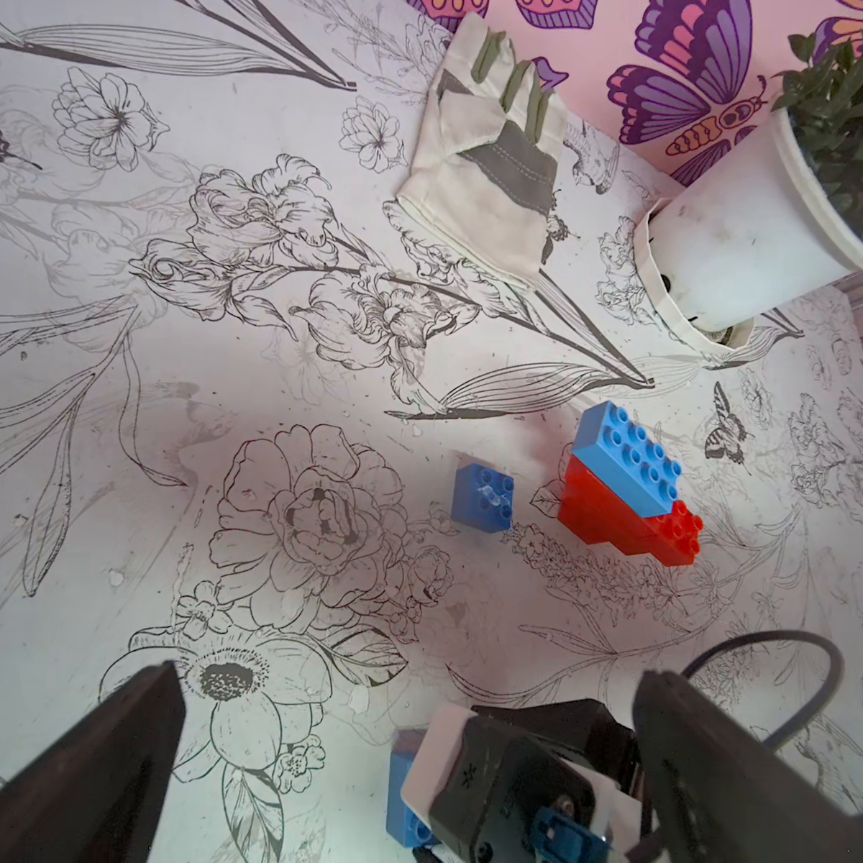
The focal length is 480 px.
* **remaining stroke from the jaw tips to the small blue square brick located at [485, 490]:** 7 in
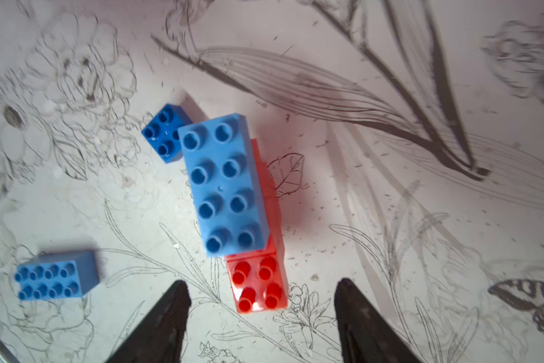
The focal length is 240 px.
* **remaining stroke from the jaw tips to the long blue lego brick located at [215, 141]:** 2 in
